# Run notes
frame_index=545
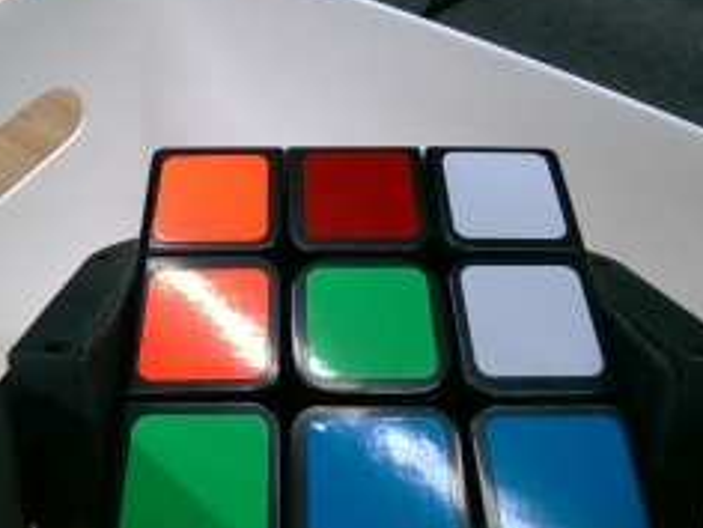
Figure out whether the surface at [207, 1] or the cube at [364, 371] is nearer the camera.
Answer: cube at [364, 371]
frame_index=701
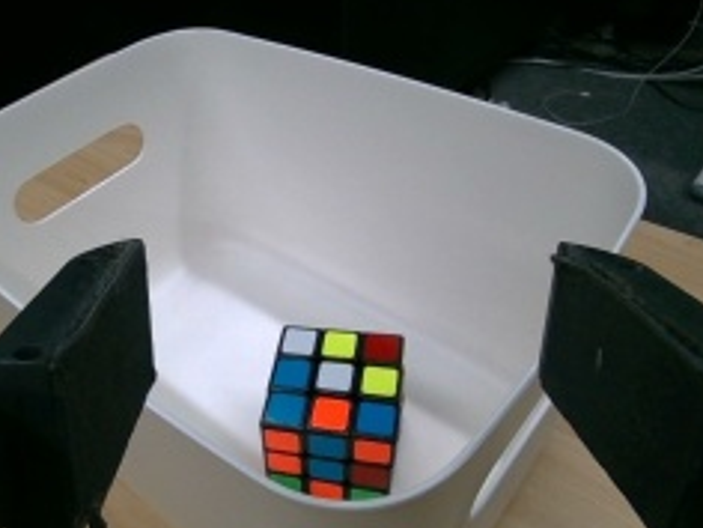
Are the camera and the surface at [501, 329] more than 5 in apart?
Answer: Yes
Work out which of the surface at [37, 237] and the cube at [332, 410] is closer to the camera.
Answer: cube at [332, 410]
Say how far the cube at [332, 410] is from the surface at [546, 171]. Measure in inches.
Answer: 5.1
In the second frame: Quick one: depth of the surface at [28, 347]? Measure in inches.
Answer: 2.7
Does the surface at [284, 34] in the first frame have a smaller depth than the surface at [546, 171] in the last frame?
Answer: Yes
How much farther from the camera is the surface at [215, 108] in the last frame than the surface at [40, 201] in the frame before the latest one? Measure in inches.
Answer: 4.6
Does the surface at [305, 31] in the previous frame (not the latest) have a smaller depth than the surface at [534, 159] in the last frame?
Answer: Yes
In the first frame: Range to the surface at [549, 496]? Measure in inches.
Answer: 2.8
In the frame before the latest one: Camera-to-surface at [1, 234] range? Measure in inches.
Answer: 9.4
